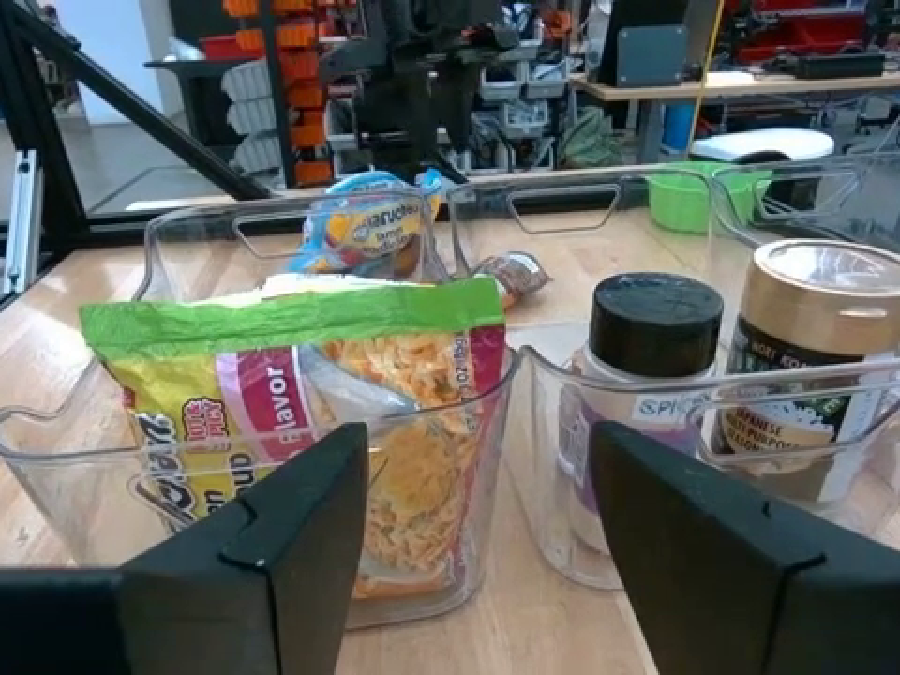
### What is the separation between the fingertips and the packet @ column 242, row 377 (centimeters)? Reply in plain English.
The packet @ column 242, row 377 sits 7.9 centimeters from the gripper's fingertips.

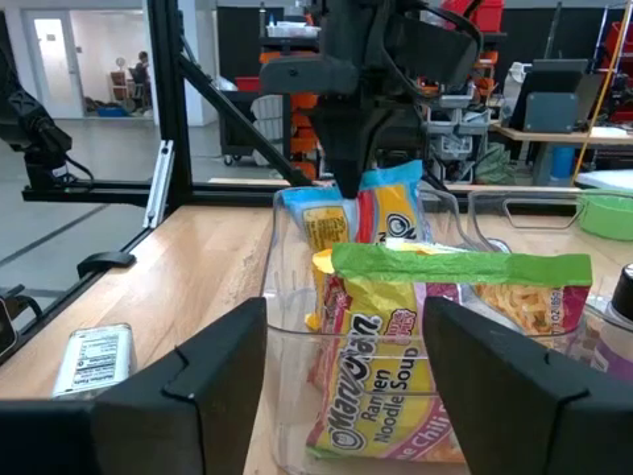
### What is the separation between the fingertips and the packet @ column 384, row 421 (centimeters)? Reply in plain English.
The packet @ column 384, row 421 sits 13.2 centimeters from the gripper's fingertips.

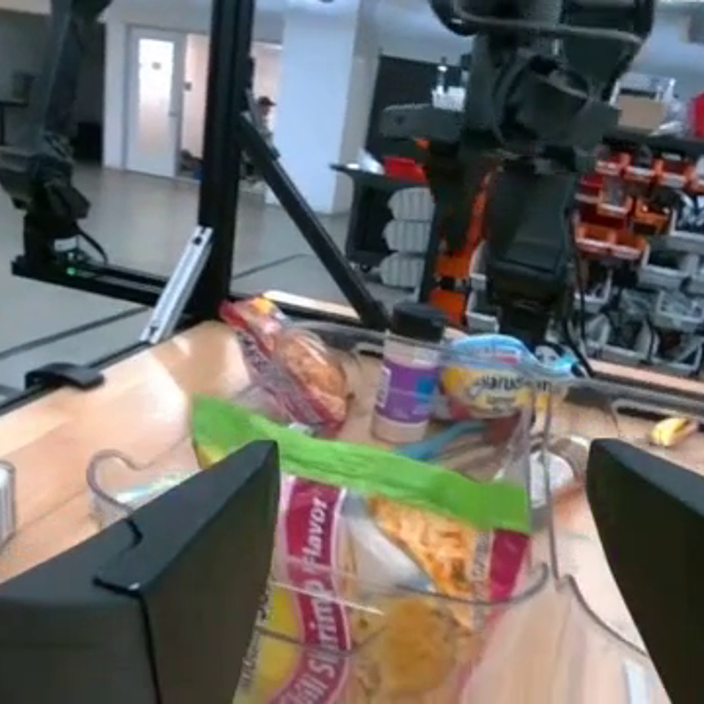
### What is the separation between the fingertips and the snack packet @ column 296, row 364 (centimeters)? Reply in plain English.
The snack packet @ column 296, row 364 sits 38.0 centimeters from the gripper's fingertips.

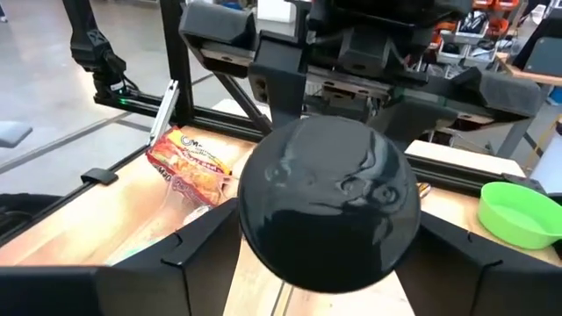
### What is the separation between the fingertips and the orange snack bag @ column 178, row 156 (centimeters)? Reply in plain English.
The orange snack bag sits 35.8 centimeters from the gripper's fingertips.

